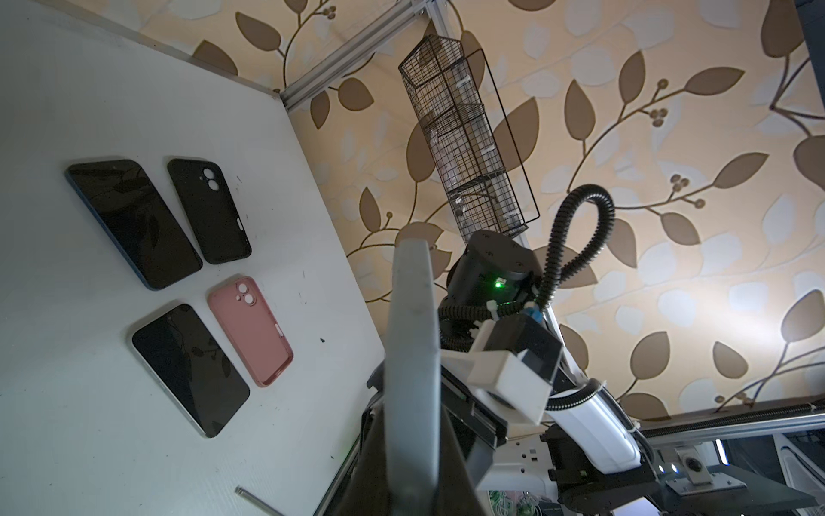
Give the true size of the pink case seen at 247,321 along its longest axis. Give it in inches. Number only.
Answer: 5.9
check: width of the black case seen at 210,210 < 2 inches? (yes/no)
Answer: no
depth from camera for the pink case seen at 247,321
Give it in inches. Number only.
Answer: 16.9
Planning a pinch grasp on the pink case seen at 247,321: how wide is it? Give it in inches. Number only.
Answer: 2.8
I need to know which is nearer the camera, the black case seen at 210,210 or the blue-edged phone seen at 121,198.
Answer: blue-edged phone
